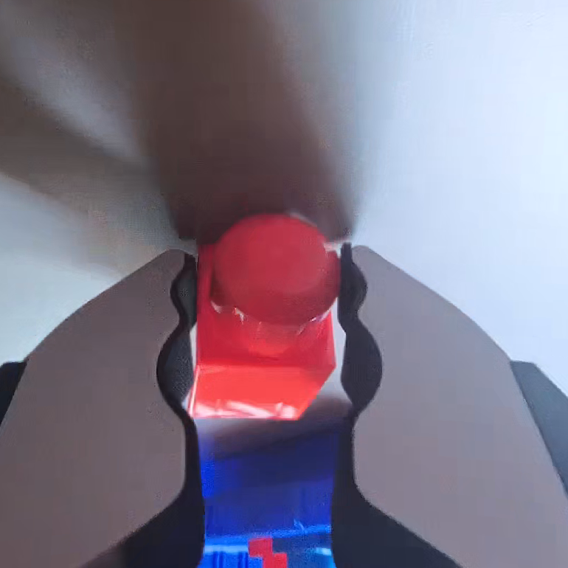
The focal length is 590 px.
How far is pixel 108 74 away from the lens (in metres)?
0.096

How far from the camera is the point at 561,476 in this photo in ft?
0.248

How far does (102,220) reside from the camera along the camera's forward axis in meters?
0.133

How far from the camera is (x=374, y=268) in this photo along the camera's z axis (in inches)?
4.67

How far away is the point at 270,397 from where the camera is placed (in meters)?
0.147

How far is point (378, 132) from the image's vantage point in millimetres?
111

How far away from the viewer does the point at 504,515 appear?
70 mm

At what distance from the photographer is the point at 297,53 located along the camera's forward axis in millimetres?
94
